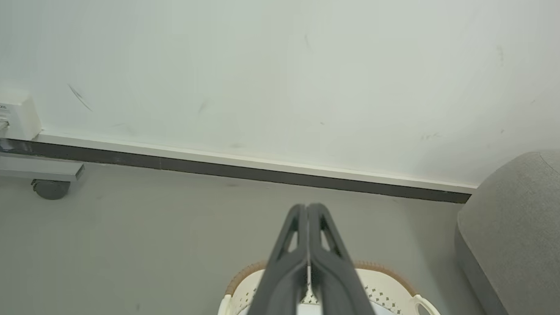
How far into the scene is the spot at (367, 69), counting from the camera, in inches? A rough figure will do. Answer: 27in
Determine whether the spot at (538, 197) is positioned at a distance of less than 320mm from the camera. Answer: No
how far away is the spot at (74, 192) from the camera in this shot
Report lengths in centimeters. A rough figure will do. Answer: 70cm
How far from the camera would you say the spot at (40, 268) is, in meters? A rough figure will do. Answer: 0.53m
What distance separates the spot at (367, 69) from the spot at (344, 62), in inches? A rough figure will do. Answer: 2in
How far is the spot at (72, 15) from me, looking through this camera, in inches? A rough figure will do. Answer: 24in
